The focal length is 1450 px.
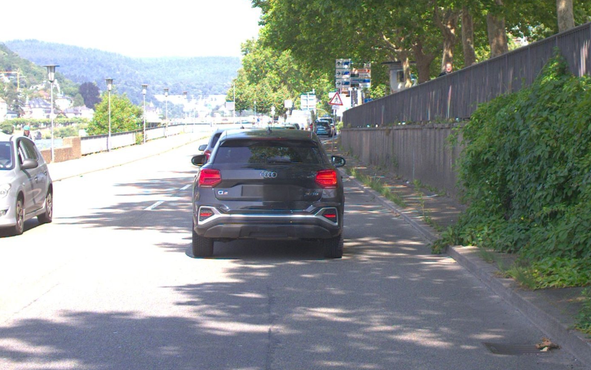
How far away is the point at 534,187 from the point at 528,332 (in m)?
5.67

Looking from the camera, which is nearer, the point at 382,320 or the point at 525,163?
the point at 382,320

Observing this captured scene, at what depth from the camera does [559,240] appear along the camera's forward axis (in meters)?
14.8

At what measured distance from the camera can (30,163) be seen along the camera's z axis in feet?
75.5

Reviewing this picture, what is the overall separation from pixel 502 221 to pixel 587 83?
3394 millimetres

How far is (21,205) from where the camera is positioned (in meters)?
21.1

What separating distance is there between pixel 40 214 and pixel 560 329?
12.2m

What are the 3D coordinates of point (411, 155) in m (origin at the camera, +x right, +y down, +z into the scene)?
(3.23, -0.83, 40.54)

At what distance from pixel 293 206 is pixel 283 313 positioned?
4047 millimetres

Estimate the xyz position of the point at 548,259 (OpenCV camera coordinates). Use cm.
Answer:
(252, 74, 1447)

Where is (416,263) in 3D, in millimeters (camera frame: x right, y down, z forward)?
(1404, 901, 16847)

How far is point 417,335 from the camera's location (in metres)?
11.1

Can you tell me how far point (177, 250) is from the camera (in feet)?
59.5

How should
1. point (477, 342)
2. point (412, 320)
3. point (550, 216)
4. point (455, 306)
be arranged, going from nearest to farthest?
point (477, 342) < point (412, 320) < point (455, 306) < point (550, 216)

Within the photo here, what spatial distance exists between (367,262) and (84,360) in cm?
745

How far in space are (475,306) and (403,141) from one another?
30.8 meters

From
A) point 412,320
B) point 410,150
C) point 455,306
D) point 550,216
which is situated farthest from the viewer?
point 410,150

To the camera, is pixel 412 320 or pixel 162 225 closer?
pixel 412 320

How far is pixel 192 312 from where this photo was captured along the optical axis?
12.1 metres

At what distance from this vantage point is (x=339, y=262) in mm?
16743

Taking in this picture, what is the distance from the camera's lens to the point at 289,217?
1614 centimetres

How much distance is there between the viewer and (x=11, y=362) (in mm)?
9412
